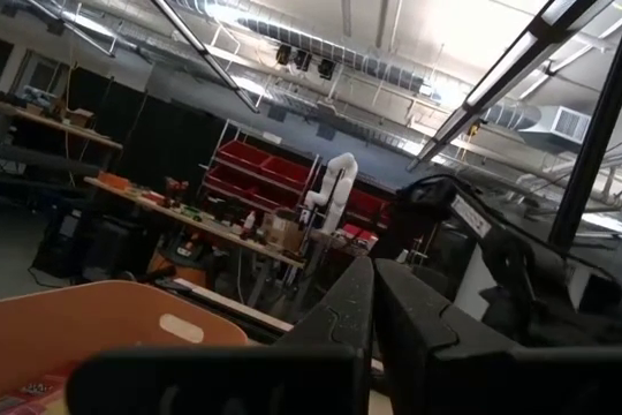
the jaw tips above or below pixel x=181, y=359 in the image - Above
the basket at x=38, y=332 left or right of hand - Left
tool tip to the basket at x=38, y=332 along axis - 0.206 meters
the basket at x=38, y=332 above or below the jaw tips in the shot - Below
